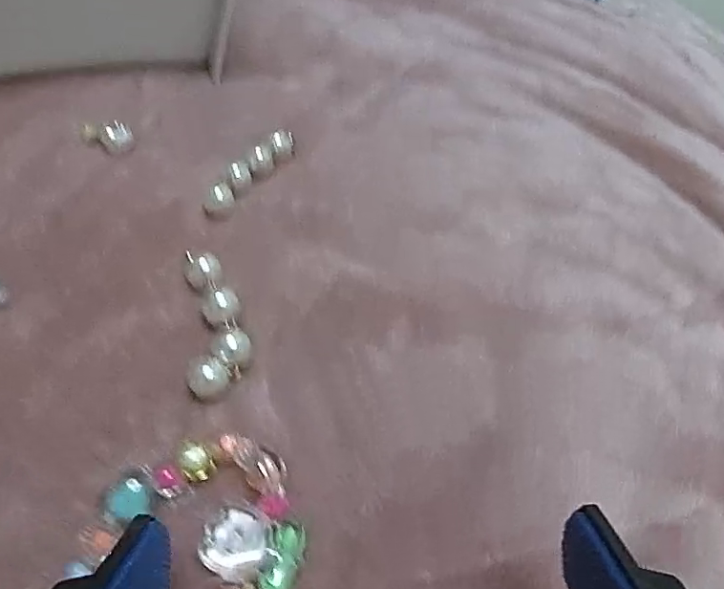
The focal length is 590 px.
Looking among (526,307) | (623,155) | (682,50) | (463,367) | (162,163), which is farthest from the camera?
(682,50)

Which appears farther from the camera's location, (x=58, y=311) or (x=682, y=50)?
(x=682, y=50)

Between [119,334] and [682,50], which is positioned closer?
[119,334]

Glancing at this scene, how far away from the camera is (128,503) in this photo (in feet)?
0.44

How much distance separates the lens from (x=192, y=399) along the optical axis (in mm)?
159

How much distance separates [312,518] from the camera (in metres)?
0.14

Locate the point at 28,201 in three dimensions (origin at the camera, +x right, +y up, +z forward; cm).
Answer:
(-12.9, 3.9, 19.9)

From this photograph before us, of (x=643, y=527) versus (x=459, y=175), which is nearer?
(x=643, y=527)

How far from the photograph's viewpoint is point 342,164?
0.778ft

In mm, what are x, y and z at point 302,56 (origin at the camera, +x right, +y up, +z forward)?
(-32, 129, 299)

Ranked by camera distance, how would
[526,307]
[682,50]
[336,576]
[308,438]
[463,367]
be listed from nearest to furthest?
[336,576]
[308,438]
[463,367]
[526,307]
[682,50]

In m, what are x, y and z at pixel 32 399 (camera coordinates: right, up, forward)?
(-0.097, -0.028, 0.151)

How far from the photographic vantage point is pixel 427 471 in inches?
5.99

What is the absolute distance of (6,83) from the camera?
0.25 meters

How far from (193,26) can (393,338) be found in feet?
0.66

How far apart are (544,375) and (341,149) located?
128 millimetres

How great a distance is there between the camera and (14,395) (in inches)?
5.92

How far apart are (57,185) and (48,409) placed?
3.95 inches

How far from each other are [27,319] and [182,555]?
94mm

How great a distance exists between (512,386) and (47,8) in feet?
0.87

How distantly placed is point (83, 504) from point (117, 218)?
0.11m

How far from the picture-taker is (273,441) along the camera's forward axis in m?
0.15

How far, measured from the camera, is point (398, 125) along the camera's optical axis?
26.3cm
